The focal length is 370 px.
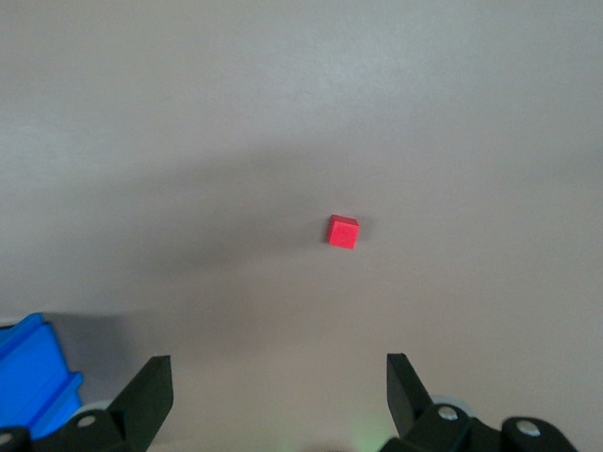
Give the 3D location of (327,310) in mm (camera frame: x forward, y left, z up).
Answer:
(577, -37, -131)

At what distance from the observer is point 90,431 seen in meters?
0.098

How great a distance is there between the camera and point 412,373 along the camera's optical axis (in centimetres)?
12.9

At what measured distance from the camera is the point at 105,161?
19.83 inches

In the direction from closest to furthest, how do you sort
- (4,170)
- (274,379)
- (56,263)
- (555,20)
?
(555,20) < (4,170) < (56,263) < (274,379)

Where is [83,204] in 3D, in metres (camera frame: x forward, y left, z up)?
(0.522, 0.318, 0.033)

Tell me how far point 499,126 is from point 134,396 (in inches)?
20.93

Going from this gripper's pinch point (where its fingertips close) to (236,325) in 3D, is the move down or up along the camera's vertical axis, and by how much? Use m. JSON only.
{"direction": "down", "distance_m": 0.097}

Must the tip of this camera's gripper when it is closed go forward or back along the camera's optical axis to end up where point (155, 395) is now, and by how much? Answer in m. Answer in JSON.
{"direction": "back", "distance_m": 0.031}

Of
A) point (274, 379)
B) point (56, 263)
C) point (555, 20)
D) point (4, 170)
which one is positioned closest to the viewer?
point (555, 20)

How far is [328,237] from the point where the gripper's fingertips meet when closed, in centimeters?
38.1

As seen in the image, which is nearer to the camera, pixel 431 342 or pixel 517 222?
pixel 517 222

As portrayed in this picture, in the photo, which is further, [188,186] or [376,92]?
[188,186]

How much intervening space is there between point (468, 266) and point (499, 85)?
26.1cm

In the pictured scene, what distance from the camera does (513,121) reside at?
0.491m

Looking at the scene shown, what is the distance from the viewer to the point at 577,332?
0.593 metres

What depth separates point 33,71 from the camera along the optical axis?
0.468m

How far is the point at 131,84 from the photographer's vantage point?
18.63 inches

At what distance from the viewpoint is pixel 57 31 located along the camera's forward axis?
45.4cm

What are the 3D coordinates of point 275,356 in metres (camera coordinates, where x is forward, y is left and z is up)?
(0.602, 0.047, -0.214)

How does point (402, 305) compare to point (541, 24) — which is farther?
point (402, 305)

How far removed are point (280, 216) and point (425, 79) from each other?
26.8cm

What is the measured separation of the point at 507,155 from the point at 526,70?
11.1 centimetres

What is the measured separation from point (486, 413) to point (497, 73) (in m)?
0.565

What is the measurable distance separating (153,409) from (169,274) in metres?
0.451

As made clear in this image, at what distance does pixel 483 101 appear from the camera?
483mm

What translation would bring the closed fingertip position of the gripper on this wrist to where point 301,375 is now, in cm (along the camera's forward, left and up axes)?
(45.0, -0.6, -19.0)
